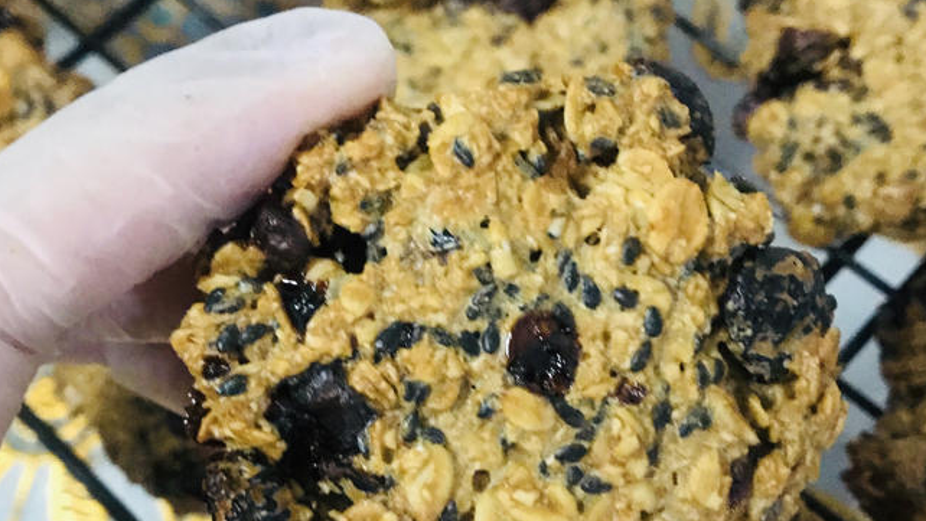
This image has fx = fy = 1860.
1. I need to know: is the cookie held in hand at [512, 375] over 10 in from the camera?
No.
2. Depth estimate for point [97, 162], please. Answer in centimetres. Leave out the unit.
23.4
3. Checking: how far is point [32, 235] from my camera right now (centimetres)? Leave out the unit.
23.3
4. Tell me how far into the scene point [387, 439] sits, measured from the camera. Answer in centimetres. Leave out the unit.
19.4
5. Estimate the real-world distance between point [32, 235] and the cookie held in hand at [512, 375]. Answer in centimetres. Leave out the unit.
7.2
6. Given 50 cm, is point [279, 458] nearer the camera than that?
Yes.
